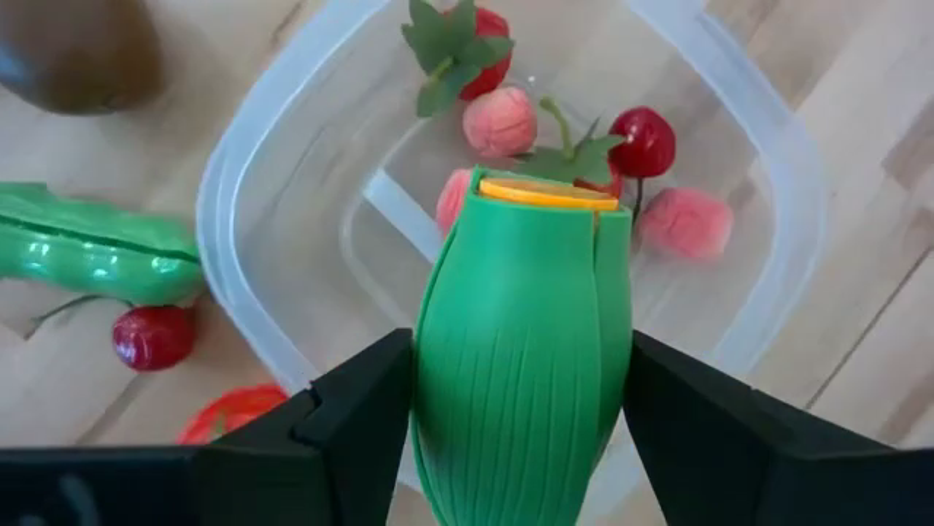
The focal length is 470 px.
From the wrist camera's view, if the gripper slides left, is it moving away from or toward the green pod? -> Toward
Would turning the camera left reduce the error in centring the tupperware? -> Yes
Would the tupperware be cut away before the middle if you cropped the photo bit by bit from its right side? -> No
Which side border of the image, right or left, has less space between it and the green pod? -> Left
